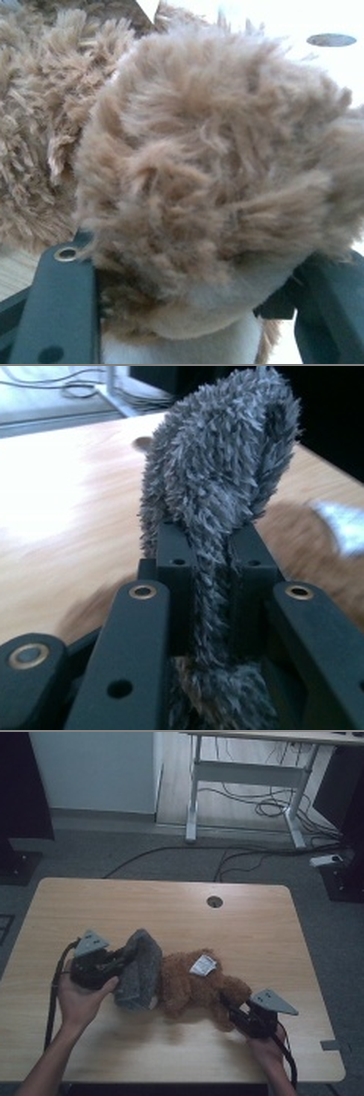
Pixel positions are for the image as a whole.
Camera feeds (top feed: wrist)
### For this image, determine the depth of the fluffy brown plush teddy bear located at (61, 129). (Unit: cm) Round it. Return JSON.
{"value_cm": 9}

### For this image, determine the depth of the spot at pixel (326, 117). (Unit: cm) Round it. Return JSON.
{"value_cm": 7}

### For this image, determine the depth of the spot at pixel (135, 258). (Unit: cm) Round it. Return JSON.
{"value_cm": 7}

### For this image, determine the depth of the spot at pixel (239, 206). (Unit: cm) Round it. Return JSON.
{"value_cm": 6}

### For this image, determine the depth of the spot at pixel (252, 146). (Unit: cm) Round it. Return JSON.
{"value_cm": 7}

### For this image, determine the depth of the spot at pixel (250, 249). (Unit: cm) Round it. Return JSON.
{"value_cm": 7}

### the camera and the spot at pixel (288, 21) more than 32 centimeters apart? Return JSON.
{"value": true}

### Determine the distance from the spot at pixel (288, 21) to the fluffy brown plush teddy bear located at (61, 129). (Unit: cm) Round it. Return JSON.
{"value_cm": 44}

